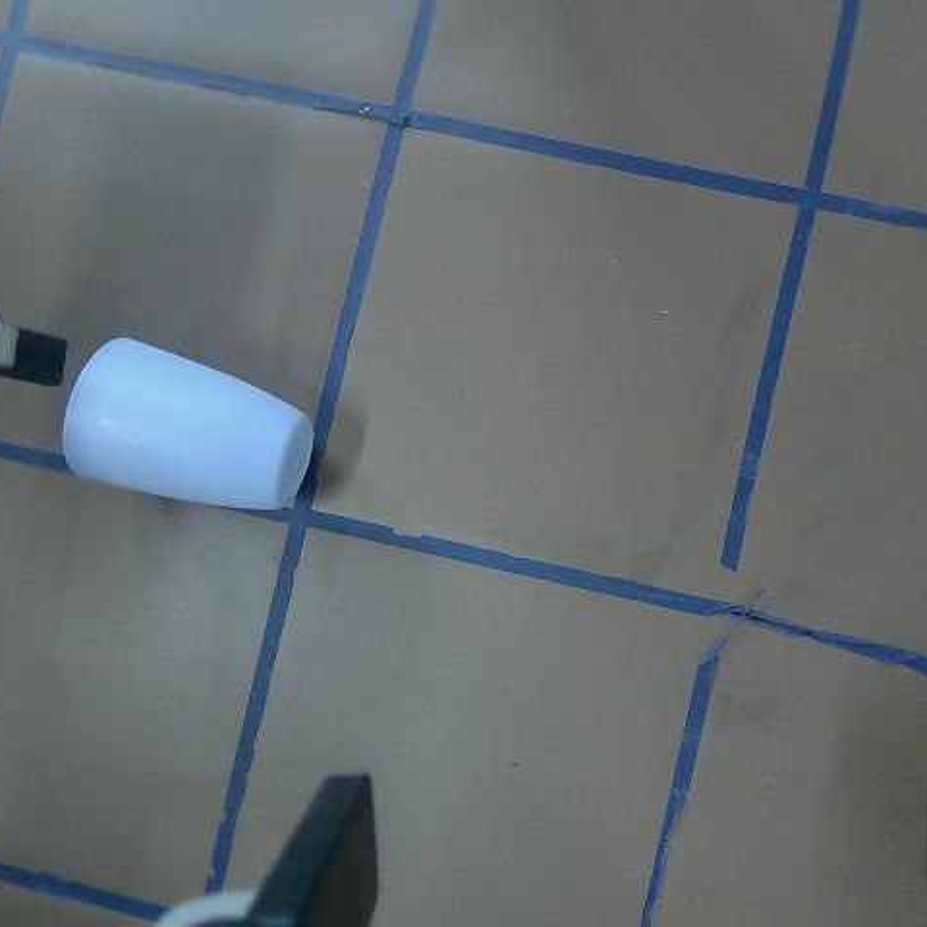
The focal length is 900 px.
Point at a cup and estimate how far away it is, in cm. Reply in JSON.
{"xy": [161, 423], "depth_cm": 45.0}
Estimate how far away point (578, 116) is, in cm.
51.8
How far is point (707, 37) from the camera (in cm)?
51.5
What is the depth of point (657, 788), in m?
0.500
